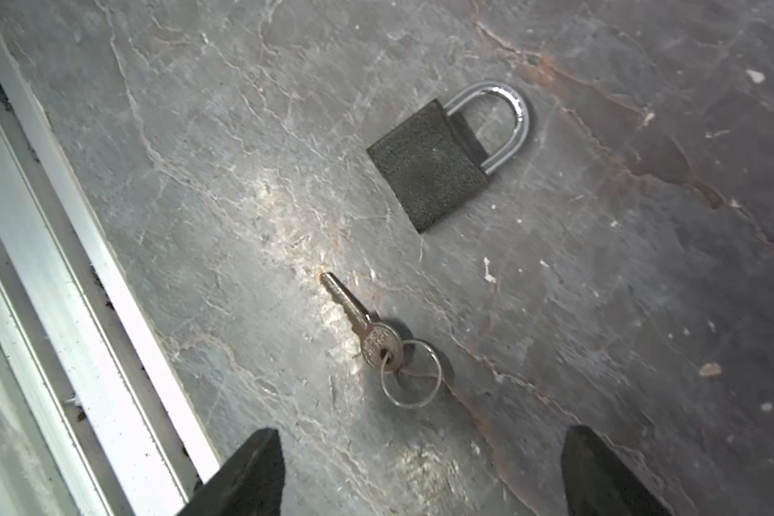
is the loose key located at (x=365, y=329) on the right or left of the robot hand in this shot?
1) left
2) right
Answer:
1)
Should the gripper go up or down in the frame to retreat from the black padlock located at (x=430, y=165)?
1) down
2) up
Answer:
1)
Toward the loose key located at (x=365, y=329), does the black padlock located at (x=430, y=165) need to move up or down in the image?
1) up
2) down
Answer:
2)
